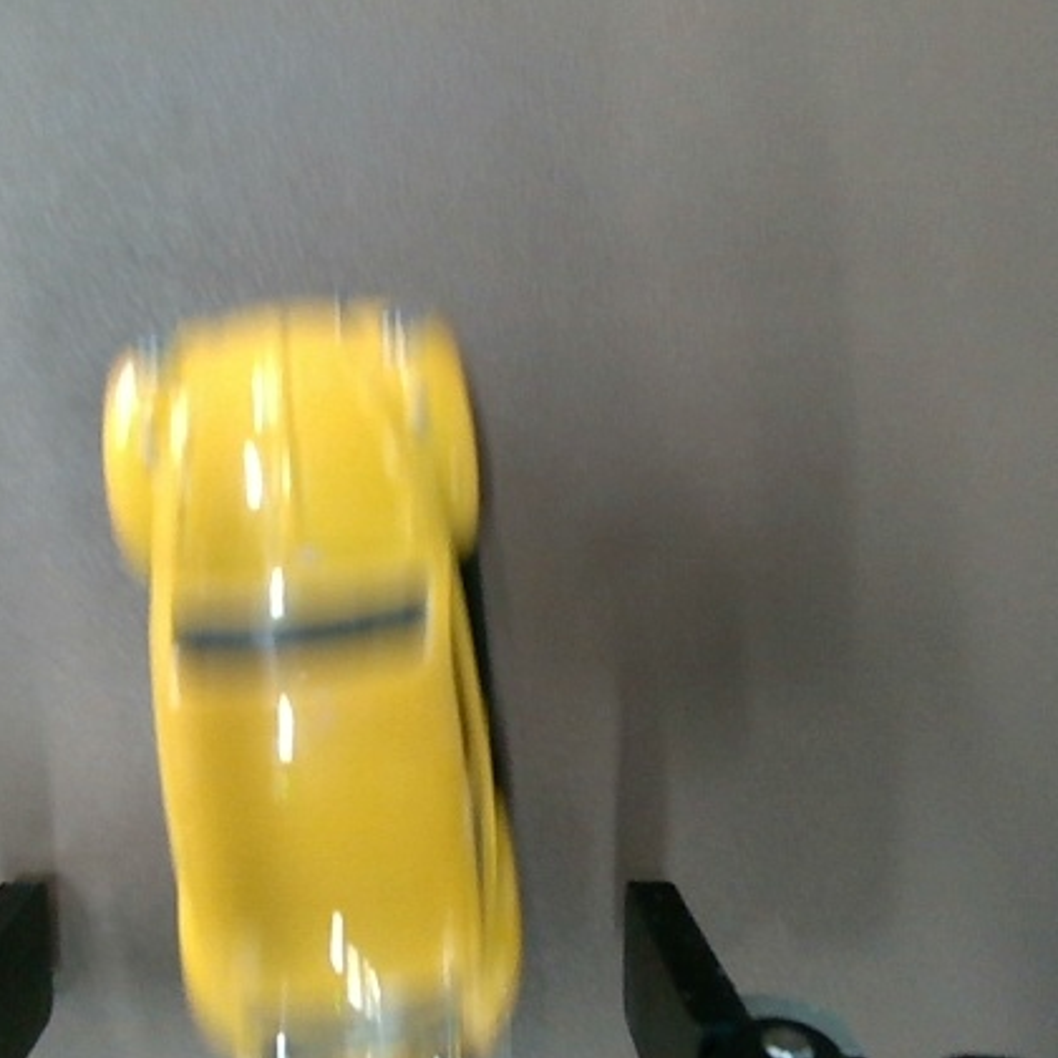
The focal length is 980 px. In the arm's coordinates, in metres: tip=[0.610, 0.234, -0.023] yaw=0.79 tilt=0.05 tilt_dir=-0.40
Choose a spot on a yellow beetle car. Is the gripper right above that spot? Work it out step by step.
Yellow beetle car: at (313, 699)
Going straight down, the gripper lands at: (339, 899)
Gap right in the image ~ 0.000 m
Gap up in the image ~ 0.048 m
Image right, in the arm's axes = (cos(yaw), sin(yaw)) = (cos(0.79), sin(0.79)) = (0.704, 0.710)
Image up, in the arm's axes = (-sin(yaw), cos(yaw)) = (-0.710, 0.704)
Move = gap right * image right + gap up * image up = 0.000 * (0.704, 0.710) + 0.048 * (-0.710, 0.704) = (-0.034, 0.034) m
Goal = tip + move = (0.610, 0.234) + (-0.034, 0.034) = (0.576, 0.268) m
Length of the move = sqrt((-0.034)**2 + 0.034**2) = 0.048 m
Lined up (within 0.02 m)? 0.048 >= 0.02, so no
